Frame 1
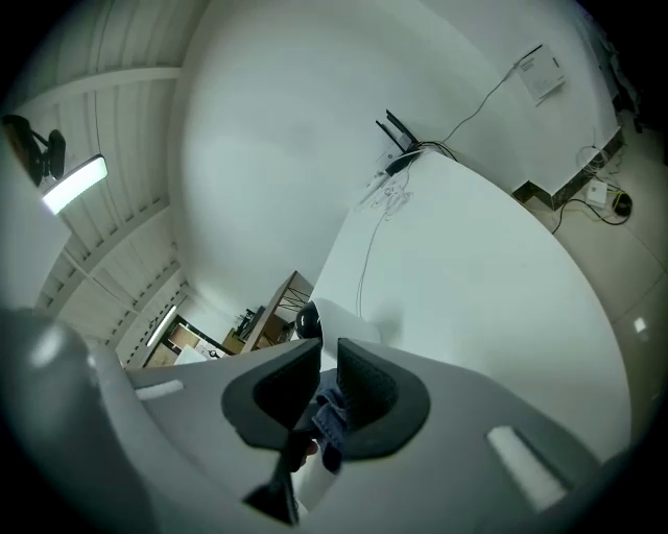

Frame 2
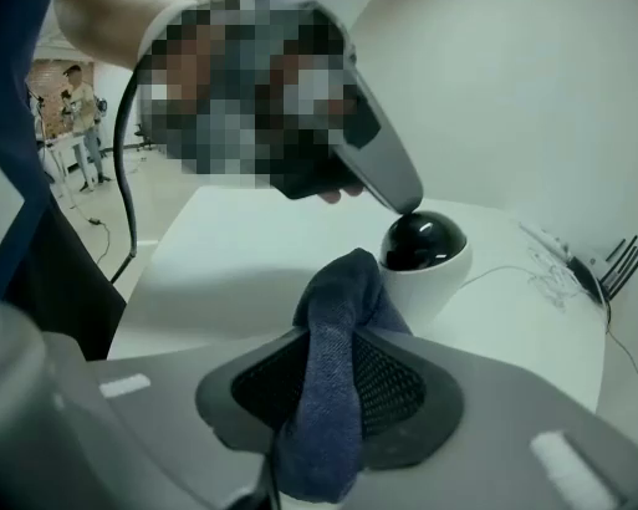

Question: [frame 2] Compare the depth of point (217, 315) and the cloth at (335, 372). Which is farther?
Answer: point (217, 315)

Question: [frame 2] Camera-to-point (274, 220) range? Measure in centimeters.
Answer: 28.7 cm

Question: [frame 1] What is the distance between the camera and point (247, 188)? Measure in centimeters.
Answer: 111.7 cm

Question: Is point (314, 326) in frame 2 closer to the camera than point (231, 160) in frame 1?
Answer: yep

